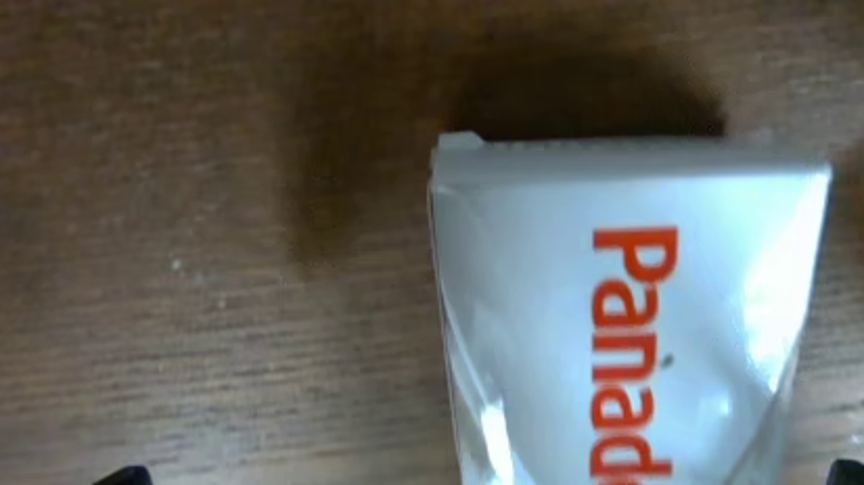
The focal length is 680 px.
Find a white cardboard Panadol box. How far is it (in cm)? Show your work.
Pixel: (626, 247)
Edges: (451, 384), (790, 393)
Span in pixels = √((790 - 451)² + (393 - 384)²) = 339 px
Actual span ≈ 4.7 cm
Depth = focal length × actual span / span in pixels = 680 × 4.7 / 339 = 9.4 cm
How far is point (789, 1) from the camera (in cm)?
10.1
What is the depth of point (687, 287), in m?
0.088
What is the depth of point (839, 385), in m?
0.127
